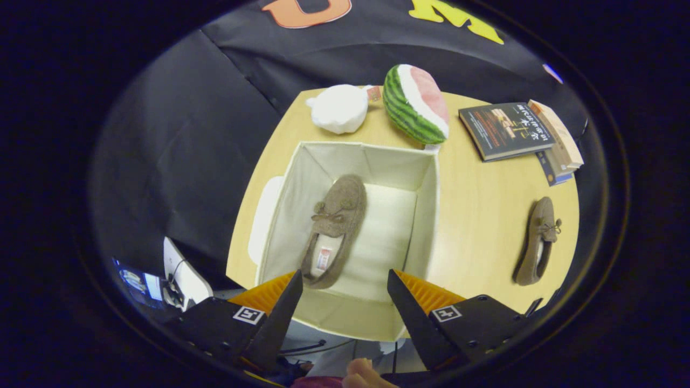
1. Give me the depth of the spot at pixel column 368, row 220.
Estimated at 32.9 centimetres.
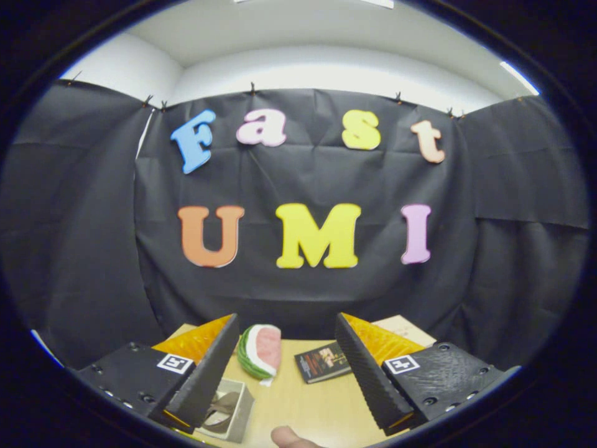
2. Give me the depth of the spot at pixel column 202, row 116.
Estimated at 83.9 centimetres.
